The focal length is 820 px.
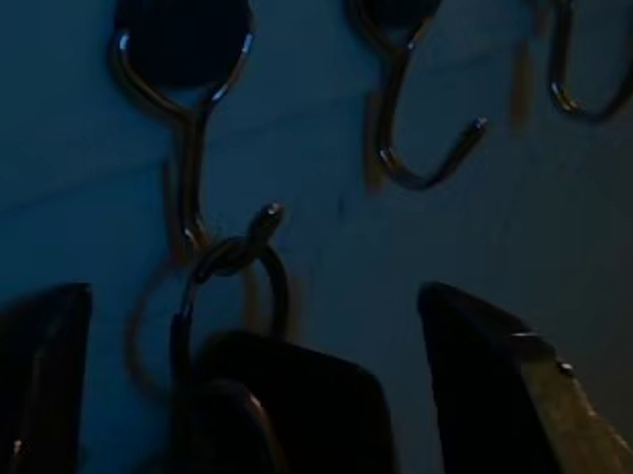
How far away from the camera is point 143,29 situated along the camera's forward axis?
109 mm

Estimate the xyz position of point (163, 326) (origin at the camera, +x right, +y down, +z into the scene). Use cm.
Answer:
(-2.2, 1.3, 11.4)

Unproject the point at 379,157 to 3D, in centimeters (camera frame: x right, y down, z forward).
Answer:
(1.1, -1.4, 15.1)

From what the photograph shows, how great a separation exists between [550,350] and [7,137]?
0.071 metres

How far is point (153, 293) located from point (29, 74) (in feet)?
0.116

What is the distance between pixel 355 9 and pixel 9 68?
62 mm

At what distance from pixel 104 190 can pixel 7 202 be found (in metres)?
0.014

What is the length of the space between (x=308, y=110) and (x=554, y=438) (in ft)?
0.244

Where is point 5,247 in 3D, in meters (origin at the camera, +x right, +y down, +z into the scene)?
(-0.040, 0.001, 0.099)

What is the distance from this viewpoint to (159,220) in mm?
113

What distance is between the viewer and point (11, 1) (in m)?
0.097

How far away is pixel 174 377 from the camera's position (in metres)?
0.120

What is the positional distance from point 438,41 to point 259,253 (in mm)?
62

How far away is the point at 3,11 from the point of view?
0.097 metres

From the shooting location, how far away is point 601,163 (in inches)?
8.62

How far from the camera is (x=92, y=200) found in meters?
0.109

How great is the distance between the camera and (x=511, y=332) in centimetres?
9.1

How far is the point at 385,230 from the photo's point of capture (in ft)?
0.506
